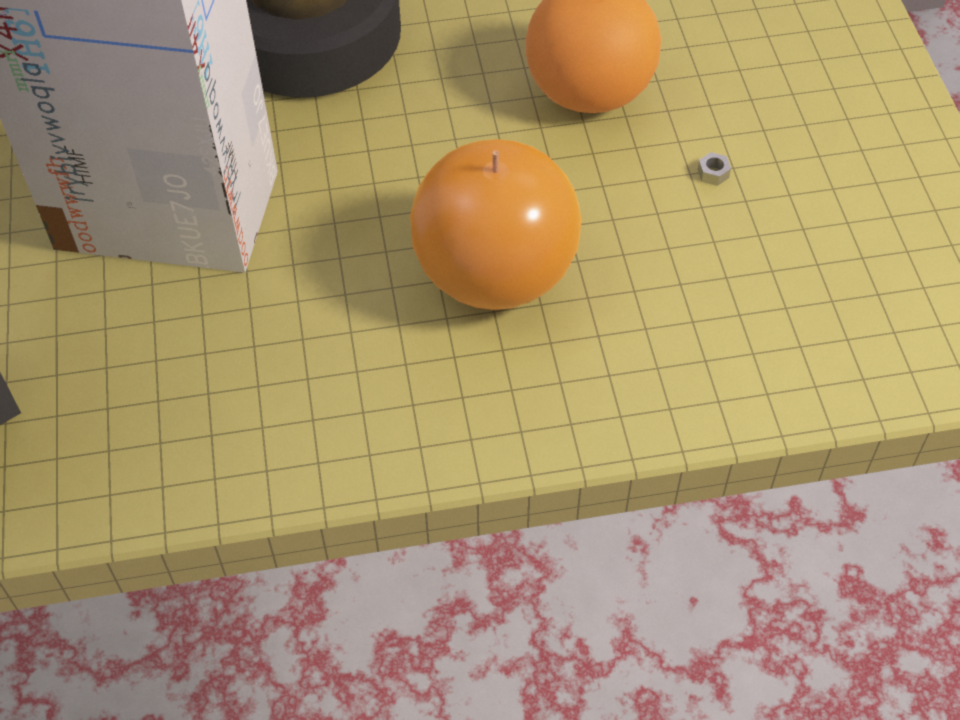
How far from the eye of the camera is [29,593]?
53.8 centimetres

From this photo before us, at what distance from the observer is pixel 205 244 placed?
593 mm

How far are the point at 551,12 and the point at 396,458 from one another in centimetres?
21.6

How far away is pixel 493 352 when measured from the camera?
1.906 feet

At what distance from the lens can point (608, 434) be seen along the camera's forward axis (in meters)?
0.56

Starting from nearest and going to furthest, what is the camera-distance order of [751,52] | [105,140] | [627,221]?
[105,140], [627,221], [751,52]

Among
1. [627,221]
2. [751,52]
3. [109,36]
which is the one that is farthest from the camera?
[751,52]

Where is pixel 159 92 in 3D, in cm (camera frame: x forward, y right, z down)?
(52.1, -11.9, -9.9)

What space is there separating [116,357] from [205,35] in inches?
5.71

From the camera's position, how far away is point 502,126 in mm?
655

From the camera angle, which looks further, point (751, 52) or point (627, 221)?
point (751, 52)

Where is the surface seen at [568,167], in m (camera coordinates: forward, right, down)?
(0.640, 0.040, -0.088)

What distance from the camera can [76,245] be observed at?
608 millimetres

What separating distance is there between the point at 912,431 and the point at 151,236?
324 mm

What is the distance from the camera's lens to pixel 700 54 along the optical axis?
0.68 m

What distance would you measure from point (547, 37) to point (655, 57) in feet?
0.17

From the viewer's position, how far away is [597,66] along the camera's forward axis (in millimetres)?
617

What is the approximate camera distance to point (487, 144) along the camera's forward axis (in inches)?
22.24

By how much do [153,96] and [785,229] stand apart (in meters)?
0.28

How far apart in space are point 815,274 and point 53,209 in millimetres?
325

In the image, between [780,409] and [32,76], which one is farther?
[780,409]

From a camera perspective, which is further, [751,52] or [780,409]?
[751,52]

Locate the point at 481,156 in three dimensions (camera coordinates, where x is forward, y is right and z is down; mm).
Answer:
(558, 1, -81)
